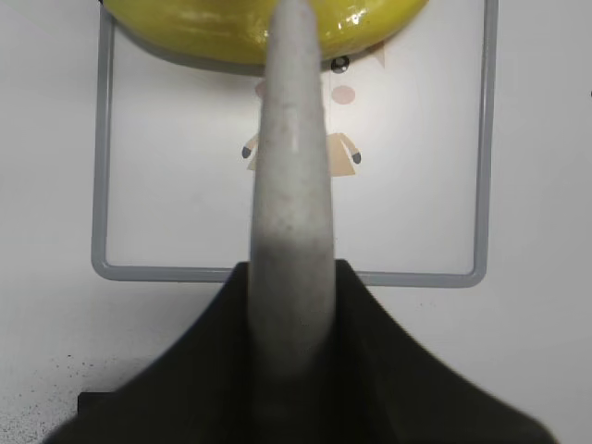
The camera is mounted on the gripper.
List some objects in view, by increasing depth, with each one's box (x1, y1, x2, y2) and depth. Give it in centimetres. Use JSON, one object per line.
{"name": "yellow banana", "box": [102, 0, 428, 64], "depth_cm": 22.7}
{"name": "white cutting board", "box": [107, 0, 484, 274], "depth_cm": 25.6}

